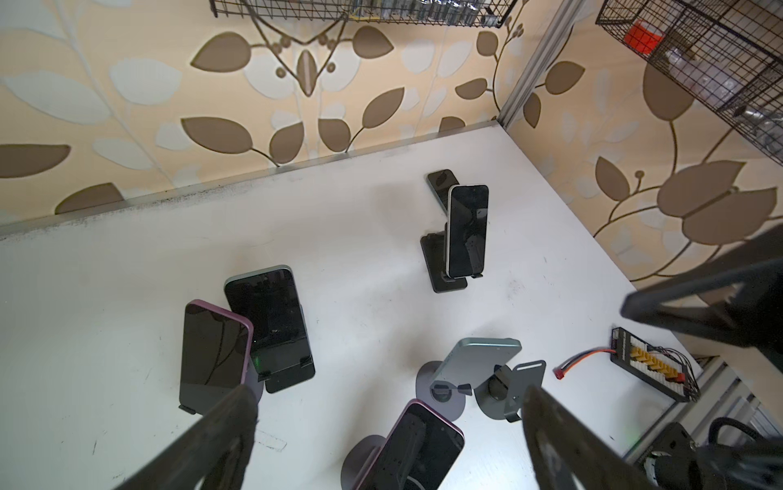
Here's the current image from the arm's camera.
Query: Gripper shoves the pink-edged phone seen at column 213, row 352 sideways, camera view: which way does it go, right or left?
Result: Left
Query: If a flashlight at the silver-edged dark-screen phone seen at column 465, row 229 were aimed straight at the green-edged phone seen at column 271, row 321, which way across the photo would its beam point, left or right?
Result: Left
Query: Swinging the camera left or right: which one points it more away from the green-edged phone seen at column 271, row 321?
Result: Right
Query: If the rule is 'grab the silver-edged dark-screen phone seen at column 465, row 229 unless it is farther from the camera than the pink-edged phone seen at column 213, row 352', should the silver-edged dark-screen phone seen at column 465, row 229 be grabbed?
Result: No
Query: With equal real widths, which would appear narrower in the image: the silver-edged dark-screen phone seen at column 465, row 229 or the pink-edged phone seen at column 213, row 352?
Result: The silver-edged dark-screen phone
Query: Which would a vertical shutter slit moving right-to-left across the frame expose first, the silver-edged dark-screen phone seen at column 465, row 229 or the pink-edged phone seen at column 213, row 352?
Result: The silver-edged dark-screen phone
